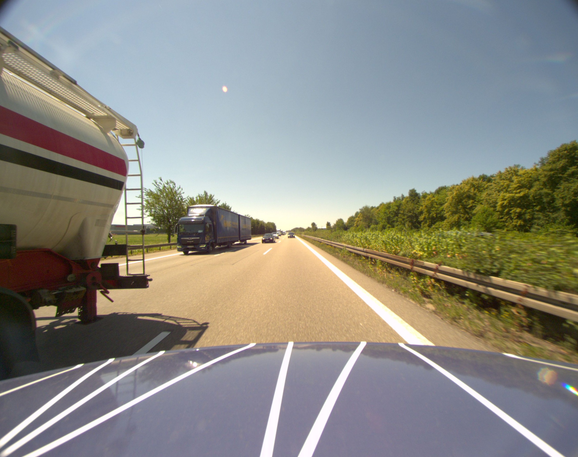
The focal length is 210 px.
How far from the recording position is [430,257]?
5164mm

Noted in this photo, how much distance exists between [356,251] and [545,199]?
40359 mm

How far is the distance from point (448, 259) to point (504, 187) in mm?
49134

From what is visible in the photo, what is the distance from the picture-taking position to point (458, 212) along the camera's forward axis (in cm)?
4652

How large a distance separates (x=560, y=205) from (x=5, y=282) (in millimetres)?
49000

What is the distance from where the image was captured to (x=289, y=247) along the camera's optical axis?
21601 millimetres

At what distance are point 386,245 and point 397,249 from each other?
142 centimetres

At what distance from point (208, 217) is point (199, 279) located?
11.1 meters

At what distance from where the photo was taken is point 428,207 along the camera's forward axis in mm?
58703

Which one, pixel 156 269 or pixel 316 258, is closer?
pixel 156 269

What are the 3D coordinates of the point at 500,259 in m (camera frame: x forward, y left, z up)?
(3.42, -3.41, -0.50)

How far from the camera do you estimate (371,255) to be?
8178 millimetres

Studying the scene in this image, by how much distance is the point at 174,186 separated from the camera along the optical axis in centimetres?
3522

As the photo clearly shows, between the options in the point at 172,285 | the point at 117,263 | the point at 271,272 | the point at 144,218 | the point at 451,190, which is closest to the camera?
the point at 117,263

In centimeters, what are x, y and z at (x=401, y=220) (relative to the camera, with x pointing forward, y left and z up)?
(7013, -3694, 255)

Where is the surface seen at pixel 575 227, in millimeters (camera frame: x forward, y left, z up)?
(29196, -39513, 109)

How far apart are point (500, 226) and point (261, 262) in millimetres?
39729

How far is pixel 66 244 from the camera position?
3037 mm

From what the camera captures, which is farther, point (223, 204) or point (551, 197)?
point (223, 204)

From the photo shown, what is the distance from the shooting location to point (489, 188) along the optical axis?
137 feet

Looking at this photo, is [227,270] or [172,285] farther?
[227,270]

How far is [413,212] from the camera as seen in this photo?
227 feet

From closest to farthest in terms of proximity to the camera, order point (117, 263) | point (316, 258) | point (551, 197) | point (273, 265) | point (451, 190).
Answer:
point (117, 263), point (273, 265), point (316, 258), point (551, 197), point (451, 190)
